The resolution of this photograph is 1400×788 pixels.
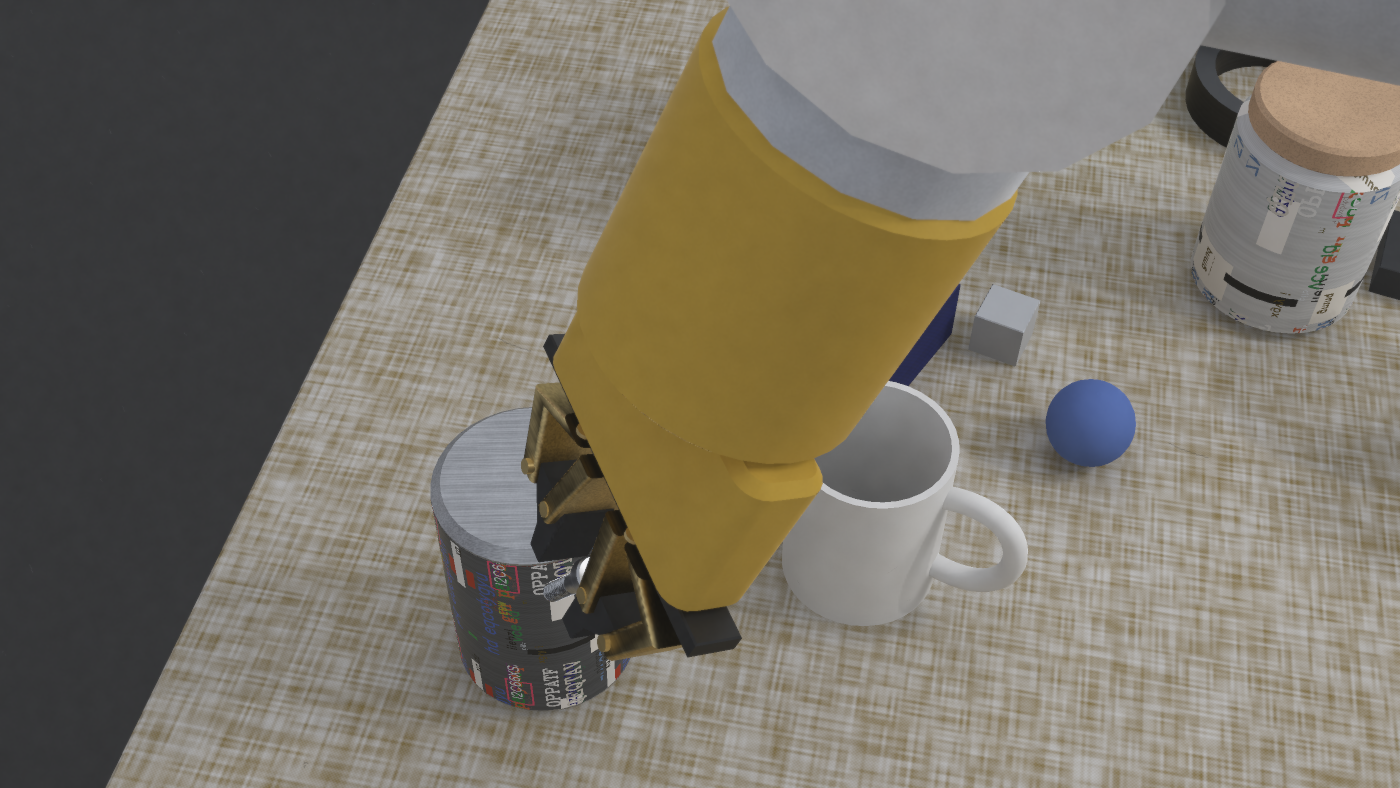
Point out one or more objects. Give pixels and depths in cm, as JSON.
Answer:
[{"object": "ball", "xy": [1090, 423], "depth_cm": 71.4}, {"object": "jar", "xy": [1300, 199], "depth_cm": 73.1}]

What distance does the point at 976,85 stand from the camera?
27.7 cm

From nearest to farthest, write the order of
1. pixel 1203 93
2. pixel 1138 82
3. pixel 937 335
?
pixel 1138 82 < pixel 937 335 < pixel 1203 93

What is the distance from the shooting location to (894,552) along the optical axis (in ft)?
2.119

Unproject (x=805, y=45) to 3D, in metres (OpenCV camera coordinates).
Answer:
(0.019, -0.063, 0.291)

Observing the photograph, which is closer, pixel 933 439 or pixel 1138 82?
pixel 1138 82

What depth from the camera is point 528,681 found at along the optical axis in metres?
0.634

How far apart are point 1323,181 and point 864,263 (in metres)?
0.478

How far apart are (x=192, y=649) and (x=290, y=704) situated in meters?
0.052

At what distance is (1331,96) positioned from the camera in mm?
736

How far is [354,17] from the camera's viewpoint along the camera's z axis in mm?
2221

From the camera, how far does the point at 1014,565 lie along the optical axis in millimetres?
647

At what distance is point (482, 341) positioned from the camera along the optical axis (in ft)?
2.592

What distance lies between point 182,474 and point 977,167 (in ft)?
5.015

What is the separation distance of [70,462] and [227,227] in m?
0.375

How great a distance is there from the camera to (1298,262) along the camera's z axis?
757 millimetres

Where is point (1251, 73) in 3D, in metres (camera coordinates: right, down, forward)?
(0.319, -0.185, 0.936)

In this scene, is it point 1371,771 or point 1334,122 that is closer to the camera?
point 1371,771
